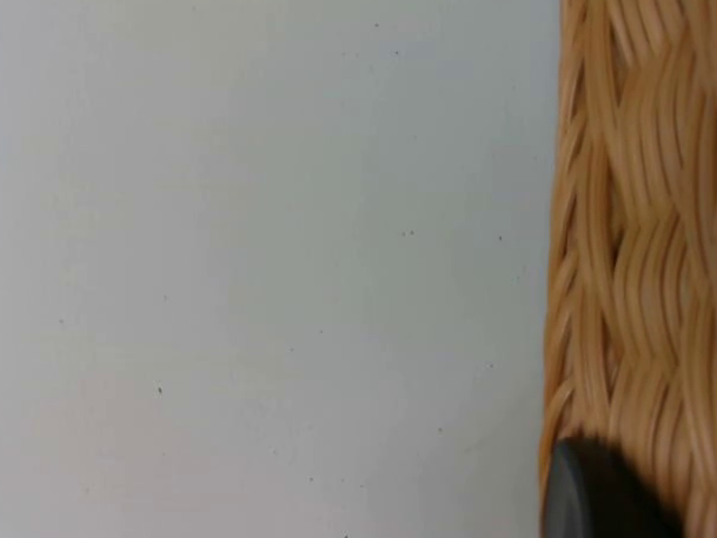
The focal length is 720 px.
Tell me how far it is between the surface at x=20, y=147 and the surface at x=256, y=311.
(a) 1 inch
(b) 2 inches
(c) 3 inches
(c) 3 inches
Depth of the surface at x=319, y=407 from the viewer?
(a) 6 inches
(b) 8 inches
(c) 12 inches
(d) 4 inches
(b) 8 inches
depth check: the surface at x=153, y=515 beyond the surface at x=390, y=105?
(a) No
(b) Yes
(a) No
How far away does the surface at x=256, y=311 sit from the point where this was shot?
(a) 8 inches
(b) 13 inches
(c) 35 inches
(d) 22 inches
(a) 8 inches
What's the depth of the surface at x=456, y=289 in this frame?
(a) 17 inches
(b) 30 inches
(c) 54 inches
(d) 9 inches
(d) 9 inches
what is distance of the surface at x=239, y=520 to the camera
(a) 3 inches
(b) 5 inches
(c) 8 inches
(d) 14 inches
(c) 8 inches
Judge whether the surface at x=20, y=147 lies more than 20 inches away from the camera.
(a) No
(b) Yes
(a) No
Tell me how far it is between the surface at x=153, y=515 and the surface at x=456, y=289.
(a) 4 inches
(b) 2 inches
(a) 4 inches
